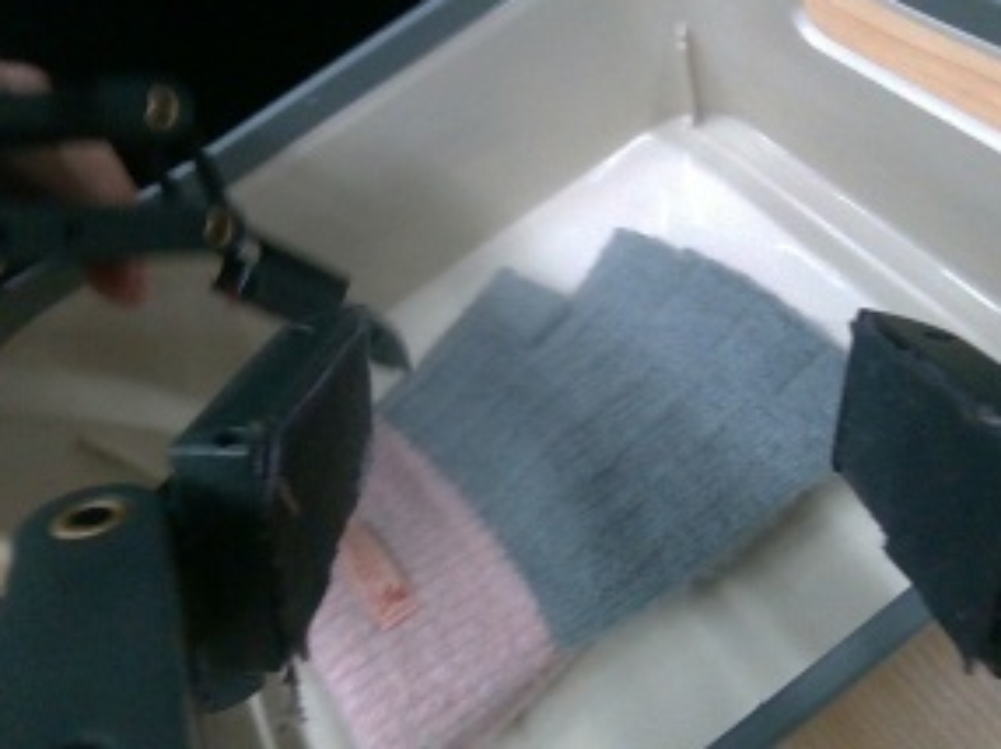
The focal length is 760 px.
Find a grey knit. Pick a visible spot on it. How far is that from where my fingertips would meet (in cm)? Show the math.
Where the fingertips would meet: at (590, 372), depth ≈ 11.2 cm
Grey knit: at (617, 411), depth ≈ 19.8 cm
Ahead = object depth − fingertip depth = 19.8 − 11.2 = 8.6 cm
Right of the fingertips ≈ 1.4 cm
Down from the fingertips ≈ 1.5 cm
Total distance = √(ahead² + right² + down²) = √(8.6² + 1.4² + 1.5²) = 8.8 cm
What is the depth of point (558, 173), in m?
0.274
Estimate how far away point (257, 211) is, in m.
0.223
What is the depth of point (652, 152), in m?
0.278
